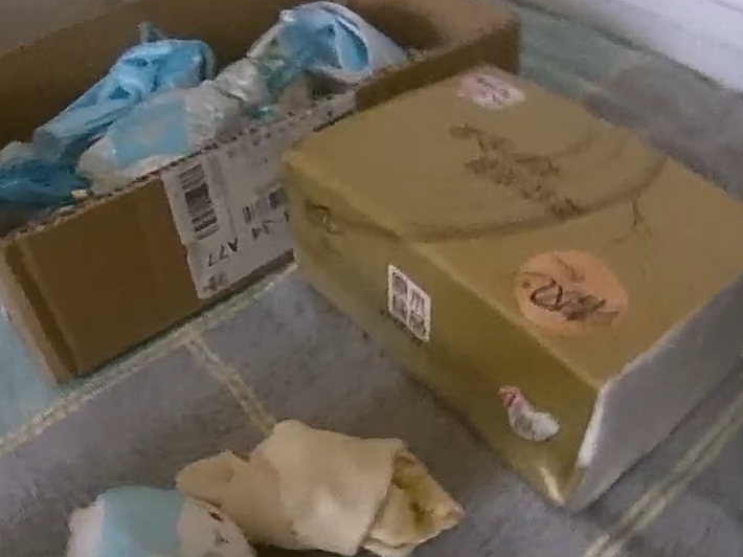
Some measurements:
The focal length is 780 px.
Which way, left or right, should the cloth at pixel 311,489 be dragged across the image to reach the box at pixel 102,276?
left
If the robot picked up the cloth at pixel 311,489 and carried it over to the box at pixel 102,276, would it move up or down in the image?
up
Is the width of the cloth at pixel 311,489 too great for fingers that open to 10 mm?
yes
